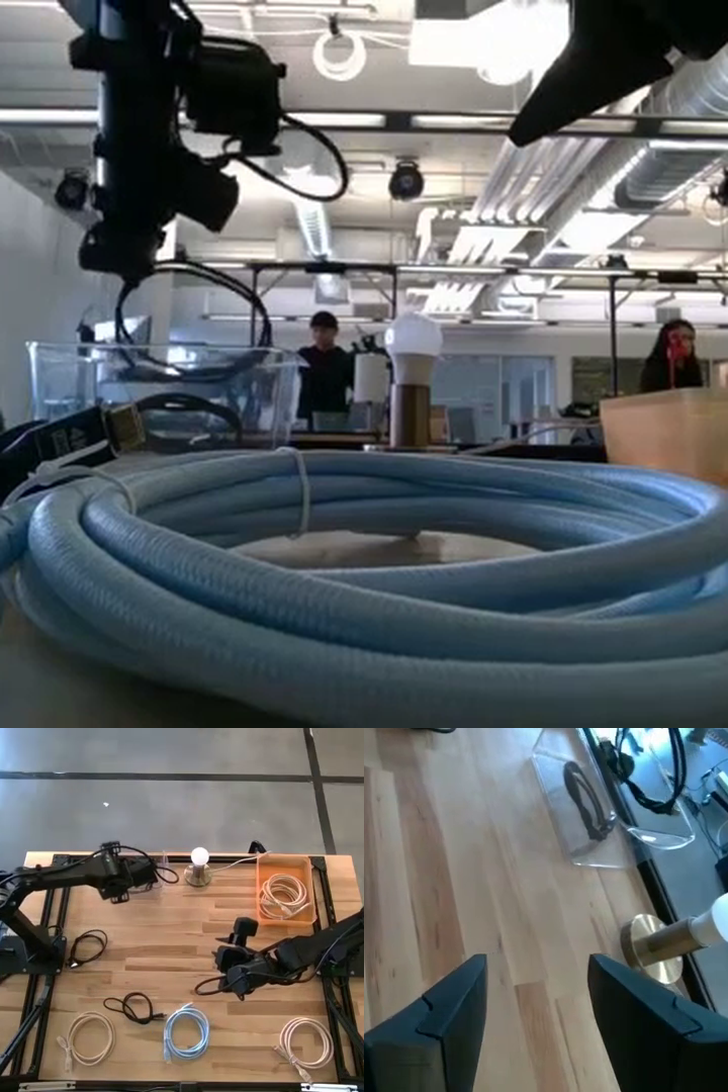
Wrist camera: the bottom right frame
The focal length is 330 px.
What's the offset between my fingertips and the bin located at <607, 814>, per axis of my own frame, in mm? 109 right, 25 up, 334 forward
Side of the lamp located at <708, 931> with respect to the end effector: left or right? right
how much further forward from the jaw tips to the lamp located at <708, 931>
(in mm) 234
